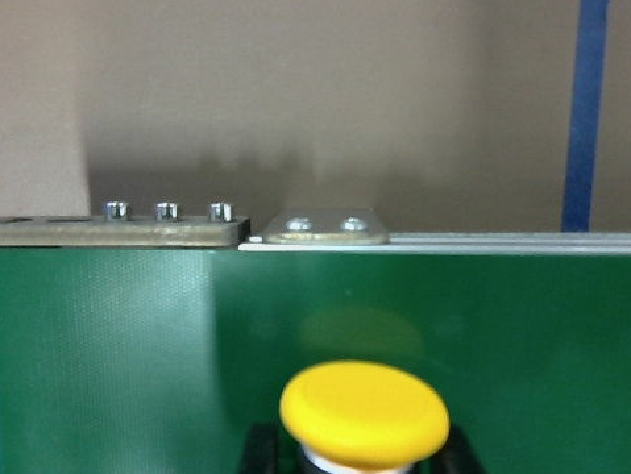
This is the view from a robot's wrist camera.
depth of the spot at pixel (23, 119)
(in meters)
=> It's roughly 0.227 meters from the lens.
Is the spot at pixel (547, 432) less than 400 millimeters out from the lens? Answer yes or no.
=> Yes
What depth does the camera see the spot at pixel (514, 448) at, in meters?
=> It's about 0.166 meters away.
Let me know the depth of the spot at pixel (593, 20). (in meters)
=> Approximately 0.212 meters.
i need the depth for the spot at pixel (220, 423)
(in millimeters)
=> The spot at pixel (220, 423) sits about 167 millimeters away.
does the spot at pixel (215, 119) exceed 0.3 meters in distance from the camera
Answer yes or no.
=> No
